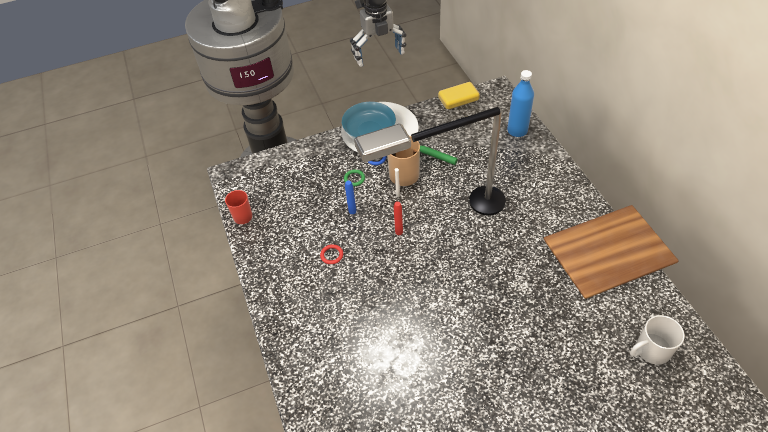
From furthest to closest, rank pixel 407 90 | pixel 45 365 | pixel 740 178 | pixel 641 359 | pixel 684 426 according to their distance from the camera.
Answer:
pixel 407 90 > pixel 45 365 > pixel 740 178 > pixel 641 359 > pixel 684 426

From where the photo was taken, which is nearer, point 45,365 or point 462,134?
point 462,134

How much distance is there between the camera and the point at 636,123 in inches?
90.57

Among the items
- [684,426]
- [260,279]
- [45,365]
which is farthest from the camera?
[45,365]

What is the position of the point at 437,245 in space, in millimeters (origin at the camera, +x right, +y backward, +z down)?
(155, -1826, 86)

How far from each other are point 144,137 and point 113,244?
0.726 m

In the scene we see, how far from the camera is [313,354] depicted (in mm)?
1635

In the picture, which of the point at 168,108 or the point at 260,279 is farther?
the point at 168,108

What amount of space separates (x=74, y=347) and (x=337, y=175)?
60.39 inches

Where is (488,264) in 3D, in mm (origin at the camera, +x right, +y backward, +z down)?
(295, -1777, 137)

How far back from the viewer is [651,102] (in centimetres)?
218.3

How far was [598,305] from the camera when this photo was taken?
1.679m

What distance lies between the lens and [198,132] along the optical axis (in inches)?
137.21

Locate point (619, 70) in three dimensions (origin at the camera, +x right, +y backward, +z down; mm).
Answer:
(858, -2294, -530)

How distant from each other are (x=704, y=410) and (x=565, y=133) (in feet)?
5.103

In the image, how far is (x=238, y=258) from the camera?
1.834 metres

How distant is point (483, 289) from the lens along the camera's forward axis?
172.8 cm

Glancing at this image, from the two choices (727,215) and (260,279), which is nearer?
(260,279)

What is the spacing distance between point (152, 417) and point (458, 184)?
155.2 cm

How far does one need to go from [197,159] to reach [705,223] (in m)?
2.439

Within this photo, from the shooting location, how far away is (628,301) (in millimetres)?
1682

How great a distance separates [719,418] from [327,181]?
49.00 inches

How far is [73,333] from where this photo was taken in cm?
274.7
